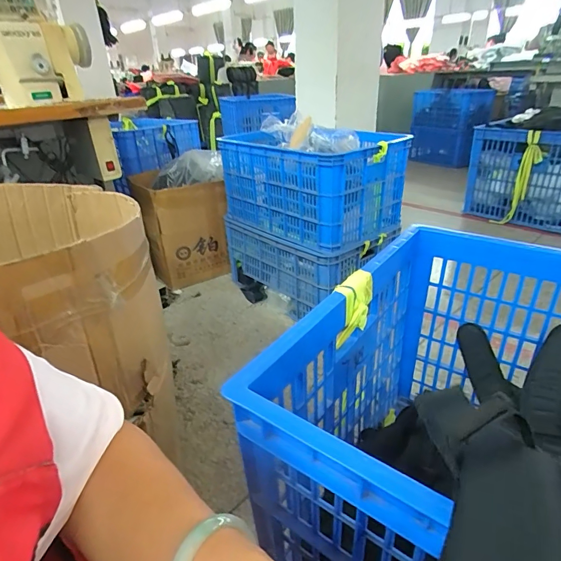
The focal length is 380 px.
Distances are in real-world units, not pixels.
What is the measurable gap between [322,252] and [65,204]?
2.271 feet

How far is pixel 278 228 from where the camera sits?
1312 millimetres

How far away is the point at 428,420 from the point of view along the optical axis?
18.49 inches

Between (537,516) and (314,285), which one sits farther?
(314,285)

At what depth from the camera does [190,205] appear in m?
1.483

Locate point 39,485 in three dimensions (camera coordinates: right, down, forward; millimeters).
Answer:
(-128, 109, 205)

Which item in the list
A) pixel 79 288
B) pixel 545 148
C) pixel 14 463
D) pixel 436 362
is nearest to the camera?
pixel 14 463

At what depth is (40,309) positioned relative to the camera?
420 millimetres

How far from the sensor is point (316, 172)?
1.096 meters

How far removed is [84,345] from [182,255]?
111.6 centimetres

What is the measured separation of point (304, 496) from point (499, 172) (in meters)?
2.054

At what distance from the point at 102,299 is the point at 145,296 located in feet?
0.443

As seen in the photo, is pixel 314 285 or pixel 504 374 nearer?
pixel 504 374

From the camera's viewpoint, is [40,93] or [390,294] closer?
[390,294]

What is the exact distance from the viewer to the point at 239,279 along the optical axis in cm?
160.2

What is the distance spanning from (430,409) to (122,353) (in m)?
0.420

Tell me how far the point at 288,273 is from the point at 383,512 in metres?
0.996

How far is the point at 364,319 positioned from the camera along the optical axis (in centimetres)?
66.0

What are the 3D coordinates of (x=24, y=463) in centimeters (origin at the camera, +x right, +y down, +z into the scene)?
(-13.4, 9.6, 20.1)

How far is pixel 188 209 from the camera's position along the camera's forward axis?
4.826 ft

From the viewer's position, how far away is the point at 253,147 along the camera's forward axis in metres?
1.230

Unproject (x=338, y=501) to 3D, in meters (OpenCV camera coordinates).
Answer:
(0.066, 0.250, 0.435)

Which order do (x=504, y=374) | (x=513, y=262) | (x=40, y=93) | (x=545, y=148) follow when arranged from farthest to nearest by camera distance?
(x=545, y=148)
(x=40, y=93)
(x=504, y=374)
(x=513, y=262)
